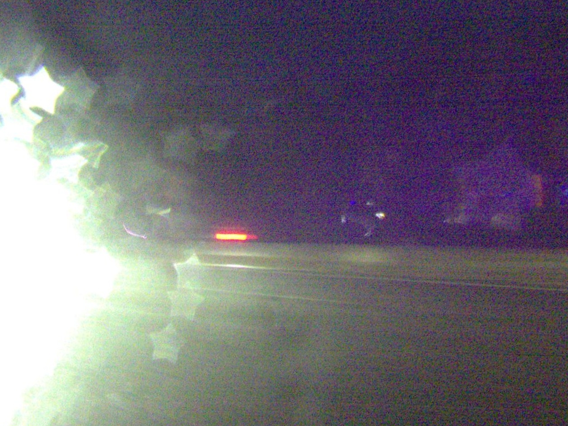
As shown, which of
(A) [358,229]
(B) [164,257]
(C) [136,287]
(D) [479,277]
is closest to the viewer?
(C) [136,287]

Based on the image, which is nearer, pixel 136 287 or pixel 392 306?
pixel 392 306

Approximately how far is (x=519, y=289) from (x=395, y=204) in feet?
175

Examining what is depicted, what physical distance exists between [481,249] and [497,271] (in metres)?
0.59

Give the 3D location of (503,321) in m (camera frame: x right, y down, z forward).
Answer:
(3.09, 1.51, 8.37)

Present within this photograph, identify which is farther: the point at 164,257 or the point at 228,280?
the point at 164,257

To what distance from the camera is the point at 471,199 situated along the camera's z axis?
49.5 meters

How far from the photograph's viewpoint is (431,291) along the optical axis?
11572 mm

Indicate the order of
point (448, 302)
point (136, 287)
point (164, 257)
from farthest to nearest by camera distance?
1. point (164, 257)
2. point (136, 287)
3. point (448, 302)

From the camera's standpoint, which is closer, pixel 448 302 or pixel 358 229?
pixel 448 302

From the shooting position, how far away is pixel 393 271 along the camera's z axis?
14701 mm

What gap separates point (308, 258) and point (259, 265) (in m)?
1.68

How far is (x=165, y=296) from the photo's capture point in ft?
36.3

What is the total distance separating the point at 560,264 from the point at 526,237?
84 centimetres

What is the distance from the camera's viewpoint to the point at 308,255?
639 inches

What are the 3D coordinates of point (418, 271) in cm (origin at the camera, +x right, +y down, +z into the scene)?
(327, 141, 1434)

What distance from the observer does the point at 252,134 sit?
230 centimetres

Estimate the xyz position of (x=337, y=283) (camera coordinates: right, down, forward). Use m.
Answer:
(1.22, 1.60, 13.29)

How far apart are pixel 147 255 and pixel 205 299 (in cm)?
989

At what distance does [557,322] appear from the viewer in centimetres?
832

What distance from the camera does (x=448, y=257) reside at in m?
14.1

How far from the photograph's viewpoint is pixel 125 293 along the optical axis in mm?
11432

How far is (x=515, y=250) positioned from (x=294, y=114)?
173ft
